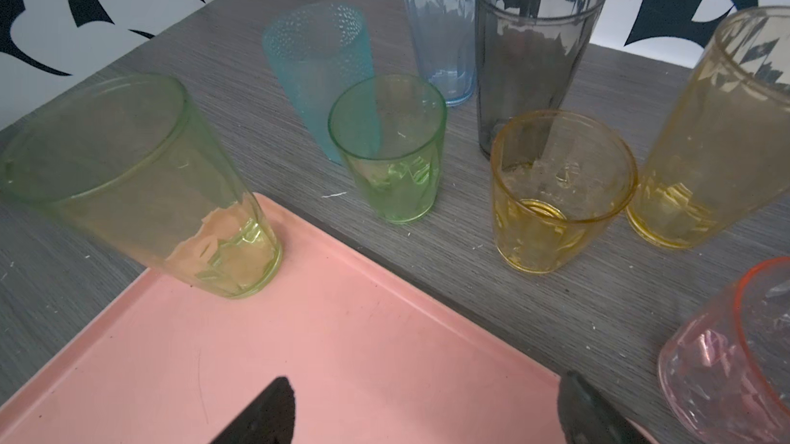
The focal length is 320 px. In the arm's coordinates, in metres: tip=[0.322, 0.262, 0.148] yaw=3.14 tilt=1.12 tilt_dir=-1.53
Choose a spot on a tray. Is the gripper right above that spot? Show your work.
Tray: pixel (426, 405)
Spot straight below the gripper: (444, 427)
Gap right in the image ≈ -0.011 m
Gap up in the image ≈ 0.011 m
Image right, in the arm's axes = (cos(yaw), sin(yaw)) = (cos(3.14), sin(3.14)) = (-1.000, 0.002)
Image up, in the arm's axes = (-sin(yaw), cos(yaw)) = (-0.002, -1.000)
Move = gap right * image right + gap up * image up = -0.011 * (-1.000, 0.002) + 0.011 * (-0.002, -1.000) = (0.011, -0.011) m
Goal = tip + move = (0.322, 0.262) + (0.011, -0.011) = (0.333, 0.251) m
Length of the move = sqrt(0.011^2 + (-0.011)^2) = 0.016 m
Lined up (within 0.02 m)? 0.016 < 0.02, so yes
